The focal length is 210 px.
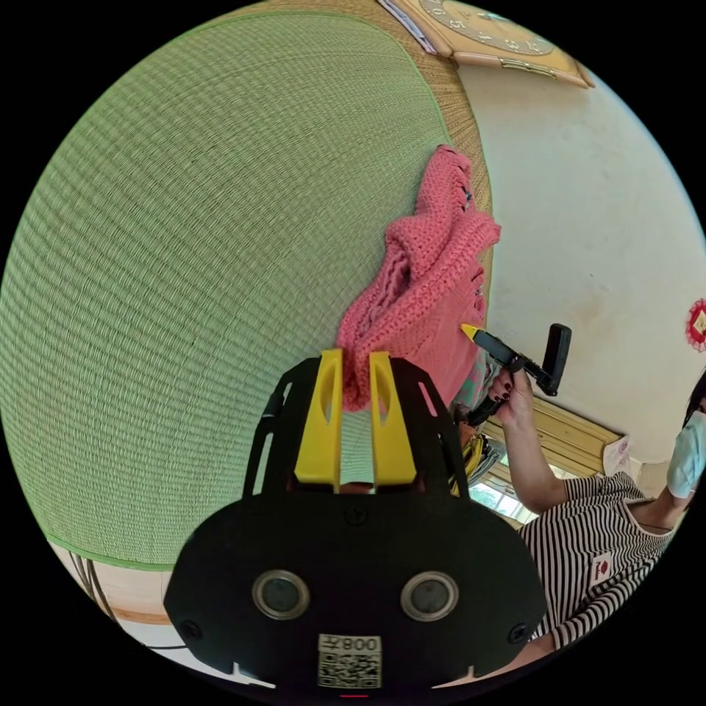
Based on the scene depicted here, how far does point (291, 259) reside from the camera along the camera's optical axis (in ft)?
0.44

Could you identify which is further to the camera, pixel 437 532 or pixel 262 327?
pixel 262 327

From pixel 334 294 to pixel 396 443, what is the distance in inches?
5.51

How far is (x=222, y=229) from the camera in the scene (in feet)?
0.30

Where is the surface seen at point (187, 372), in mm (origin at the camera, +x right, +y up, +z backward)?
(-107, -7, -106)

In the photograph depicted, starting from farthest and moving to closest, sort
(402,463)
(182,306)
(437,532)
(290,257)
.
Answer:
(290,257) > (182,306) > (402,463) > (437,532)

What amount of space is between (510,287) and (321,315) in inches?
34.75

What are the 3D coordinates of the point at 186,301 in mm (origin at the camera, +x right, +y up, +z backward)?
(-98, 34, -92)

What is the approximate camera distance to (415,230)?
0.16m

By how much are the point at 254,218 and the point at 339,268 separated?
8.2 centimetres

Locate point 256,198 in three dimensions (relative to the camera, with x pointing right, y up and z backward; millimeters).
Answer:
(-62, 101, -95)

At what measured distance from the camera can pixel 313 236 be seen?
13.7cm

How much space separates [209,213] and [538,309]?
41.62 inches

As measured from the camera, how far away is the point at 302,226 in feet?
0.42

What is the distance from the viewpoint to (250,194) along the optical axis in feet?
0.30

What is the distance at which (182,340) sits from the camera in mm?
97

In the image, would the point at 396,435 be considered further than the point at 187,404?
No

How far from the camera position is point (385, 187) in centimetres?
16.3

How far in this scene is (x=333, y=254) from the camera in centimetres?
15.7

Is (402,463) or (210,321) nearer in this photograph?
(402,463)

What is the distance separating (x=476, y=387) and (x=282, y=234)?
0.95m

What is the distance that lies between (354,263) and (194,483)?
24.2 centimetres

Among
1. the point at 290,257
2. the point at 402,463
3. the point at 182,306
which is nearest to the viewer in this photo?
the point at 402,463
